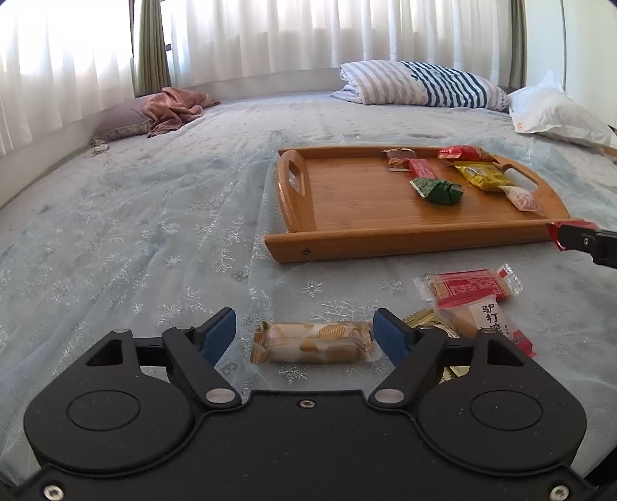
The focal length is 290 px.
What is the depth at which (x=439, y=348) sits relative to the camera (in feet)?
0.267

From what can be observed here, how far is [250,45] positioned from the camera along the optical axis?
1342 mm

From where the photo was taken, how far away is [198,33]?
1.261m

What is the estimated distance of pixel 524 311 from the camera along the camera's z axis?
17.0 cm

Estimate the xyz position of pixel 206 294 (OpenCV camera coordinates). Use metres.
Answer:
(-0.076, 0.039, 0.207)

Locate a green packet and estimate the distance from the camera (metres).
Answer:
[438, 190], 0.288 metres

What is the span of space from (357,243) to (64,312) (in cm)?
26.9

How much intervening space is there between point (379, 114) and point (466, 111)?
1.622 ft

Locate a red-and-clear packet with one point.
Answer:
[469,287]

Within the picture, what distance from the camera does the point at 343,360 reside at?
15.5 cm

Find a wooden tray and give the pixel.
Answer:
(347, 208)

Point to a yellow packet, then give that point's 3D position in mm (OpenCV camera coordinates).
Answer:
(482,175), at (243, -92, 339)

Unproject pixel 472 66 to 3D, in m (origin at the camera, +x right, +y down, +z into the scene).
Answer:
(1.062, -1.131, 1.363)

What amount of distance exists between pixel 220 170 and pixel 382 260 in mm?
291

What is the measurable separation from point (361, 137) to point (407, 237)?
0.364 m

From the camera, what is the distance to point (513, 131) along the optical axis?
2.568 feet

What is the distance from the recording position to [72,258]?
25.4cm

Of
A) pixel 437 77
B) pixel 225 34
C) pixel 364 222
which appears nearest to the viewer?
pixel 364 222

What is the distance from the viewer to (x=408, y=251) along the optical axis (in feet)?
0.777

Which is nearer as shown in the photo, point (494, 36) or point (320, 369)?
point (320, 369)

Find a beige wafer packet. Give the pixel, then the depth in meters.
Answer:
(314, 342), 0.155 meters

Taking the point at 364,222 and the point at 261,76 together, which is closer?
the point at 364,222
